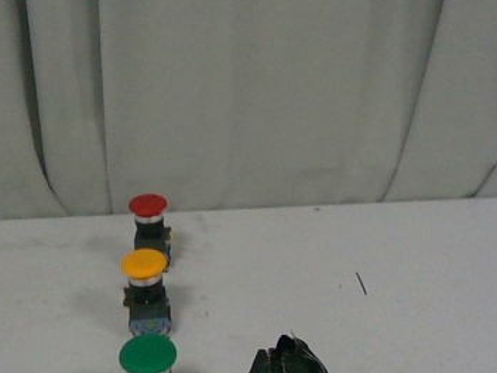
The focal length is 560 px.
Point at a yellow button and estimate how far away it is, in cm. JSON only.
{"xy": [144, 263], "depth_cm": 46.1}
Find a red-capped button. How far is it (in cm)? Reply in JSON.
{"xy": [144, 205], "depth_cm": 55.5}
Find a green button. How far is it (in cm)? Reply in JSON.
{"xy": [147, 355], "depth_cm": 37.1}
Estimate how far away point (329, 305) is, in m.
0.531
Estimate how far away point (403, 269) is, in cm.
57.8
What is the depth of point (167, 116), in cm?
60.9
